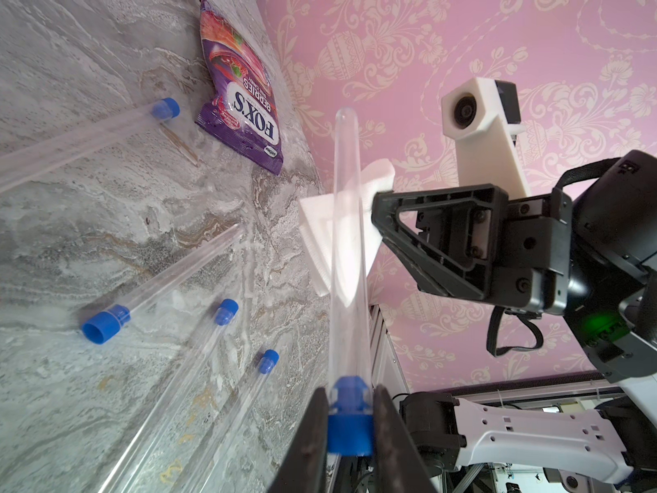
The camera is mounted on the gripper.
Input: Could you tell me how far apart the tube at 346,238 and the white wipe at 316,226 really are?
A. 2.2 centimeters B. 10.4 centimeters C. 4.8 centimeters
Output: A
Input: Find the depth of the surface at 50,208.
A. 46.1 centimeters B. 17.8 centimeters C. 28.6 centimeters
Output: B
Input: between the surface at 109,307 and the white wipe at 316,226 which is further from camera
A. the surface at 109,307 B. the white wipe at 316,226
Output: A
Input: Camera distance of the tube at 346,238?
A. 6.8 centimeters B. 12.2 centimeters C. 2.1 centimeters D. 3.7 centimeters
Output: B
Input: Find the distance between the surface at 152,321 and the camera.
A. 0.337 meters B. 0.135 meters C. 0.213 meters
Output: C
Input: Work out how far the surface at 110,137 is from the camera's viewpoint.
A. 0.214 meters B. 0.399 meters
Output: A
